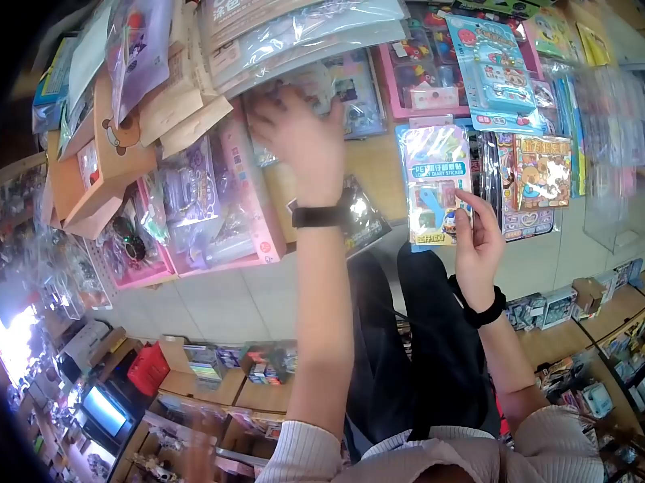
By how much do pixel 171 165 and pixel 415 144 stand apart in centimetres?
34.9

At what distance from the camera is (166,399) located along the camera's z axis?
1.302 m

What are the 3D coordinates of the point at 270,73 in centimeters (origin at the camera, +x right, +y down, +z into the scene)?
(-4.8, -14.0, 17.1)

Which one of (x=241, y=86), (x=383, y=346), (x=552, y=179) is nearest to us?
(x=241, y=86)

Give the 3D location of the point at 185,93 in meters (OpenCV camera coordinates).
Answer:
(-0.118, -0.122, 0.156)

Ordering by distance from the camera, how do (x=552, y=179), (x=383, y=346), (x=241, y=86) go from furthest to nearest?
(x=383, y=346) > (x=552, y=179) > (x=241, y=86)

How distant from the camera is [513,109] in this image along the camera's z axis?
196 mm

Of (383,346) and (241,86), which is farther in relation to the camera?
(383,346)

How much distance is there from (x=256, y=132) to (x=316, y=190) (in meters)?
0.115

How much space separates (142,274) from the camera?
456mm

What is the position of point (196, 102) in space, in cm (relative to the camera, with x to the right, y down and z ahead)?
(-10.8, -11.4, 16.3)

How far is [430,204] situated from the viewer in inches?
11.05

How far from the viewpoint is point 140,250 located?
15.90 inches

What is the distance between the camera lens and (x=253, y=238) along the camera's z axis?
340 mm

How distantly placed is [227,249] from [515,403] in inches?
19.02

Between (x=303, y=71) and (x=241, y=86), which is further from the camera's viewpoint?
(x=303, y=71)

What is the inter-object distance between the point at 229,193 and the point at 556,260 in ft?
5.506

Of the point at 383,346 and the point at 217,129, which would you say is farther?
the point at 383,346

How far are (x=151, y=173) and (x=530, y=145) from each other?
1.870 feet

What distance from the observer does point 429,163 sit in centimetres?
26.1

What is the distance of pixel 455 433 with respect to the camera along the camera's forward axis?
11.02 inches

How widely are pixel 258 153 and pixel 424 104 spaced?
0.222 metres

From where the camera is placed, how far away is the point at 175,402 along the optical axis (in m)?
1.283
